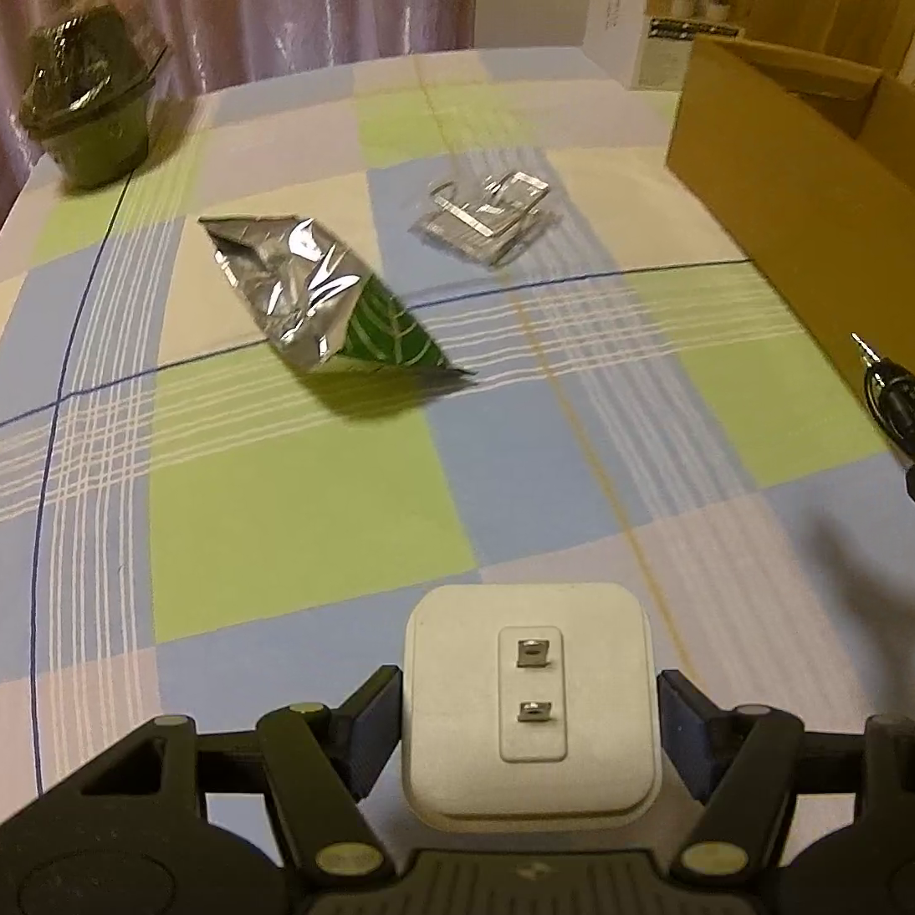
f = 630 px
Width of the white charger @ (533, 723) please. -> I'd put it at 6 centimeters.
